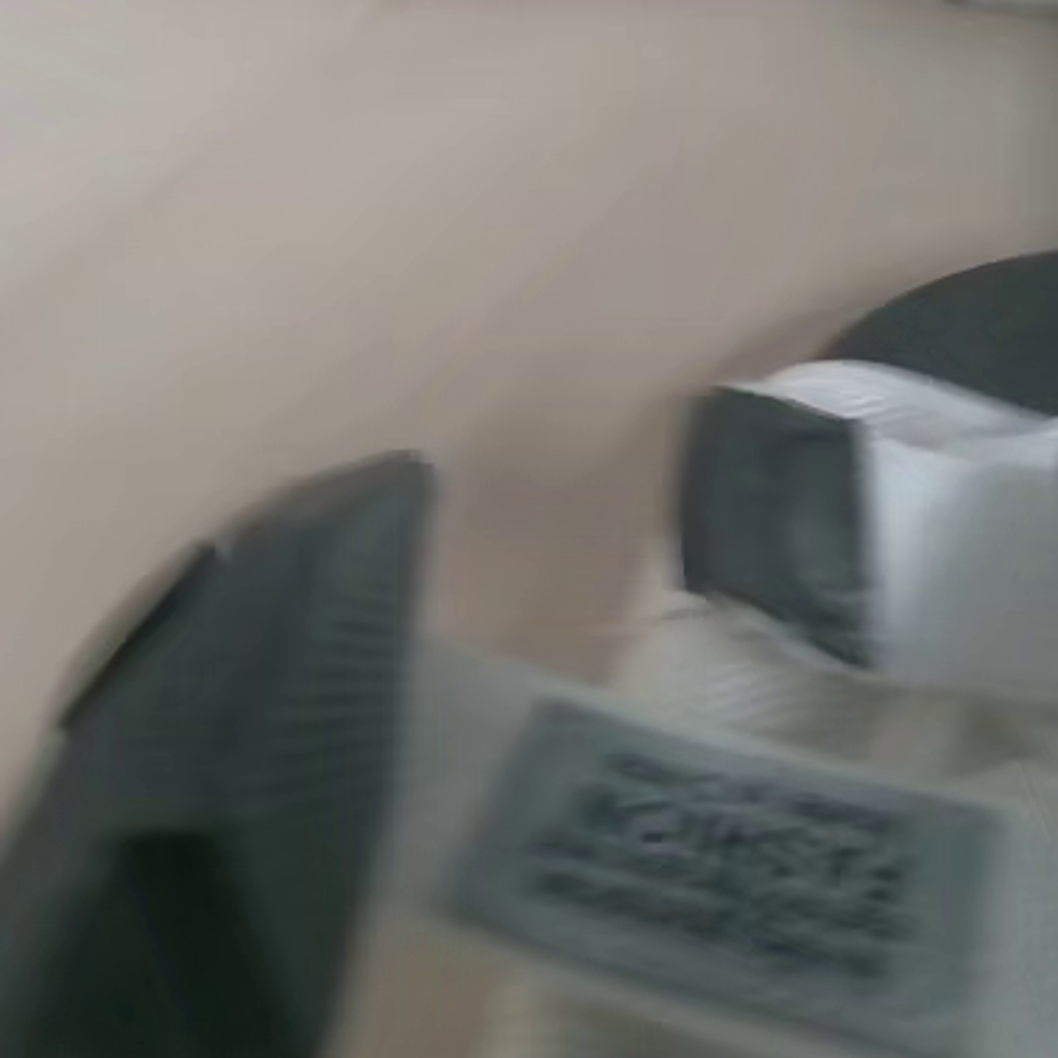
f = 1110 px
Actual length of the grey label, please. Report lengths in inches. 1.5
